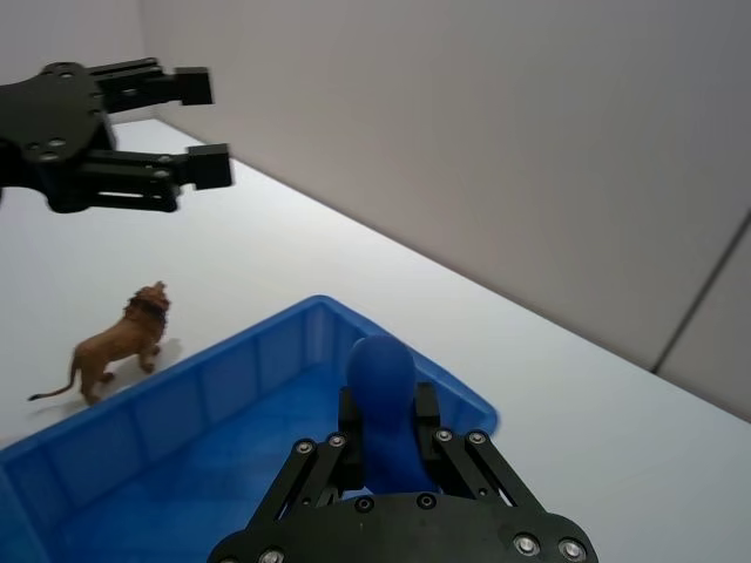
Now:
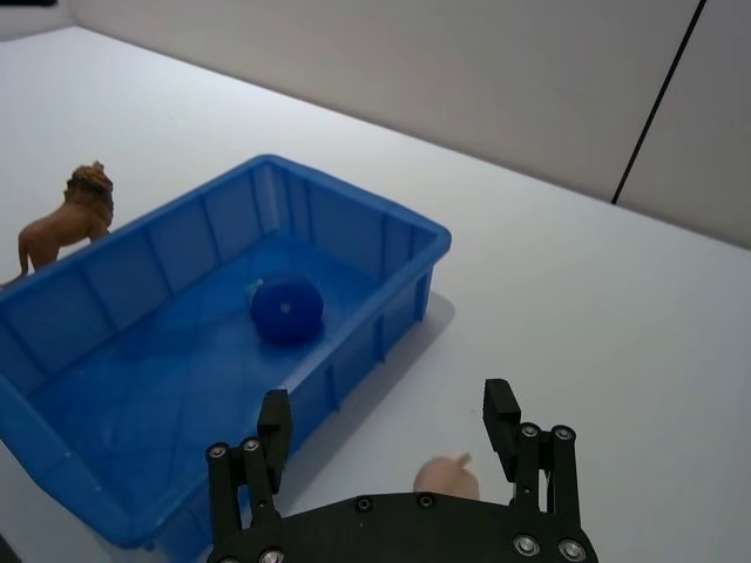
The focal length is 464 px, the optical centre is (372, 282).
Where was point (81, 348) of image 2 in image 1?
[112, 481]
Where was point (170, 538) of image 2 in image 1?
out of view
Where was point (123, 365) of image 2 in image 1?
[150, 505]
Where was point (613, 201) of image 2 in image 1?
[654, 370]
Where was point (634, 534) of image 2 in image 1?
out of view
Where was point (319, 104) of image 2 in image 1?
[368, 226]
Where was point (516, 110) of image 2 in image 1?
[562, 268]
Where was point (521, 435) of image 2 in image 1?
on the gripper
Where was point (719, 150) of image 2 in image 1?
out of view
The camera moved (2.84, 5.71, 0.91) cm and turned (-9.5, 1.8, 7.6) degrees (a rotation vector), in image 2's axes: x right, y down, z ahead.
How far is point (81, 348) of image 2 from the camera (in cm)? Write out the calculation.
Same point in image 1: (112, 481)
Lens distortion: small
Without the rotation = (112, 481) rotated by (9.5, -1.8, -7.6) degrees = (132, 429)
Disparity in y = 429 - 348 = 81 px
Pixels from centre = 429 - 282 = 147 px
Depth = (focal length * move down - pixels from centre * move ahead) / disparity = (464 * 5.71 - 147 * 0.91) / 81 = (2649.44 - 133.77) / 81 = 2515.67 / 81 = 31.1 cm
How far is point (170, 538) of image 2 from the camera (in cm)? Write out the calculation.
Same point in image 1: out of view, so can't triangulate
Depth by eye ≈ 19.6 cm
